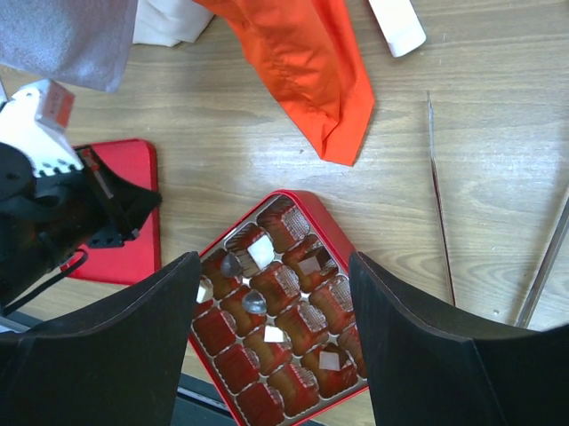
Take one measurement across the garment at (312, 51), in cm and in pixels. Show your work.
Physical size ≈ 10.0 cm
Endpoints: (268, 87), (350, 21)
Size in the image = √((350 - 268)² + (87 - 21)²) = 105 px
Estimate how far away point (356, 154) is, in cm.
32.9
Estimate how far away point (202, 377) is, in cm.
42.3
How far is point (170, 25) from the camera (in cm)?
39.3
